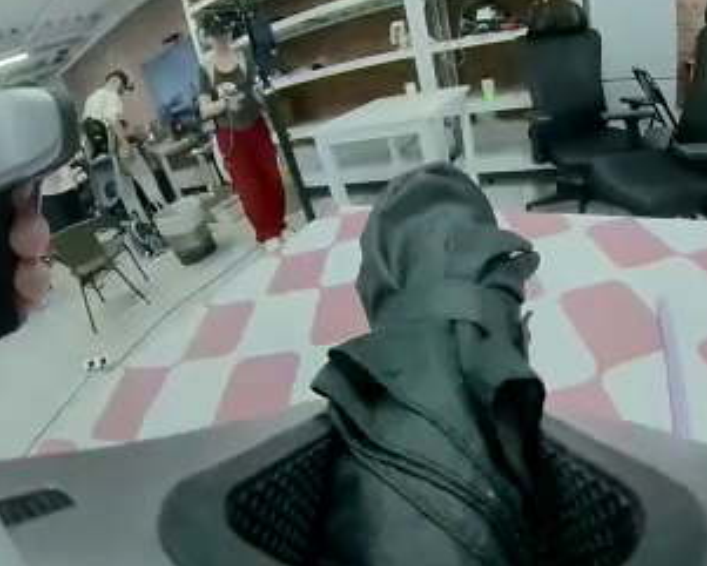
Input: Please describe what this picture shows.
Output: The picture shows a dark, bundled fabric item in front of a gripper over a pink and white checkered surface, with people, chairs and white shelves in the room behind it.
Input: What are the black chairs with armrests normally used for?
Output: They are normally used for sitting, typically at a desk.
Input: From the camera, how far is the thin white stick at (x=672, y=362) in meters? Just the number.
Output: 0.16
Input: distance from camera to the umbrella at (x=440, y=409) in meters? Just the number.
Output: 0.09
Input: Straight-line distance, the thin white stick at (x=672, y=362) to point (x=414, y=41) in meters? Just the number.
Output: 2.33
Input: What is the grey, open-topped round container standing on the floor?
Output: It is a waste bin.
